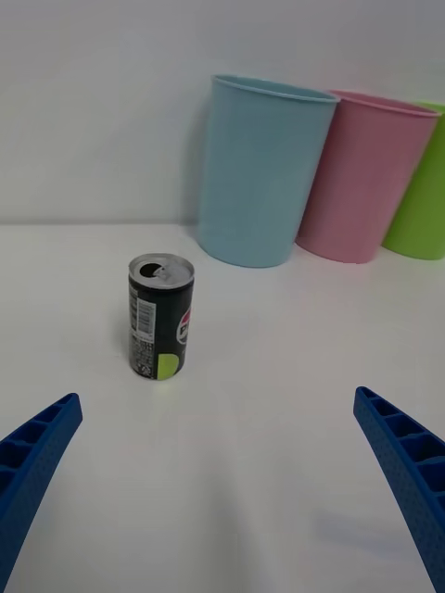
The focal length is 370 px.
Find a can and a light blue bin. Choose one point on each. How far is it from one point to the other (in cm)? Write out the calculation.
Can: at (161, 317), depth ≈ 28.7 cm
Light blue bin: at (260, 172), depth ≈ 44.3 cm
Offset in the image plane ≈ 19.3 cm
Depth offset = 44.3 - 28.7 = 15.6 cm
Distance = √(offset in the image plane² + depth offset²) = √(19.3² + 15.6²) = 24.8 cm
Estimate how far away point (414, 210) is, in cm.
59.3
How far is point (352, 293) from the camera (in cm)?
50.3
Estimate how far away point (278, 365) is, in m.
0.361
